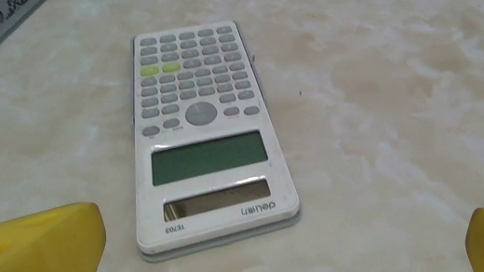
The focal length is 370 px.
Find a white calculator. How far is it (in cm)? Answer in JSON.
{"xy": [204, 130], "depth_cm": 20.8}
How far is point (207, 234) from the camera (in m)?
0.167
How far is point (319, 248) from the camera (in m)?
0.174
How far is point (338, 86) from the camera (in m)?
0.257
